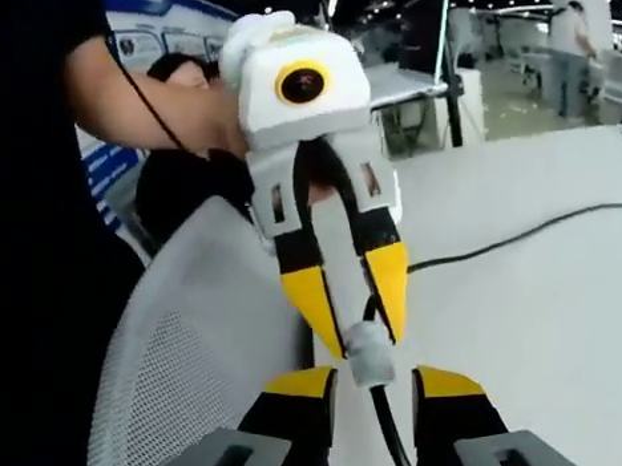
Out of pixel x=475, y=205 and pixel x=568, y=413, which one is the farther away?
pixel x=475, y=205

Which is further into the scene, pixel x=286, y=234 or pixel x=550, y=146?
pixel x=550, y=146

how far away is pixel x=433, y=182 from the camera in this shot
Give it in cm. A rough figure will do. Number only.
47

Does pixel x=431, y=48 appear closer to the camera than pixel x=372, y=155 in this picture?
No

